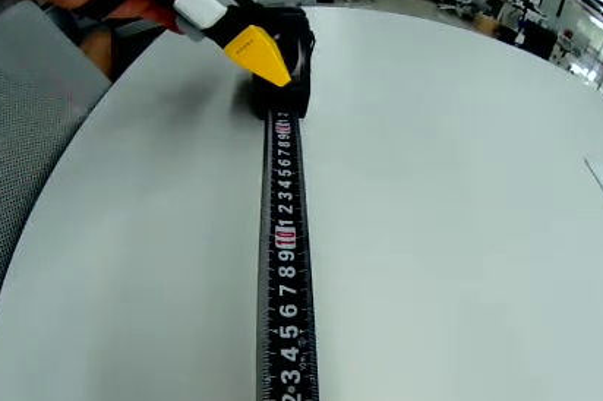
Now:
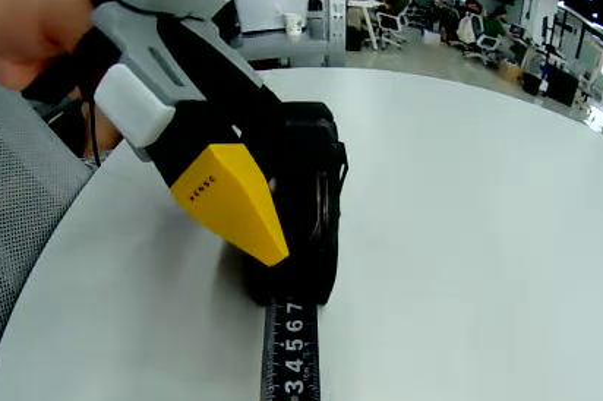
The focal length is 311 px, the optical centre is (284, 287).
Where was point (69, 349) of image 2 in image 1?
[116, 168]
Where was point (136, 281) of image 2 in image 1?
[170, 123]
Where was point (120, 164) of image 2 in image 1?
[138, 74]
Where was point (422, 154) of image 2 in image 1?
[373, 55]
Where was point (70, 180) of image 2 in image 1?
[95, 89]
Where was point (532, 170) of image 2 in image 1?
[467, 70]
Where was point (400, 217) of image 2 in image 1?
[355, 82]
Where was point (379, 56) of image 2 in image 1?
[352, 7]
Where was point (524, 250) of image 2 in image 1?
[451, 105]
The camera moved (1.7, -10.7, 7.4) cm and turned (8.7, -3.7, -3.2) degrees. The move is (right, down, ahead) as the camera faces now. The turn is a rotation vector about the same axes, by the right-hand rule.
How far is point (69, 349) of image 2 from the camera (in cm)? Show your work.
Same point in image 1: (116, 168)
Lens distortion: too large to triangulate
Estimated depth ~ 15.6 cm
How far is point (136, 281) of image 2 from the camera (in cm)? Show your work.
Same point in image 1: (170, 123)
Lens distortion: too large to triangulate
Estimated depth ~ 18.1 cm
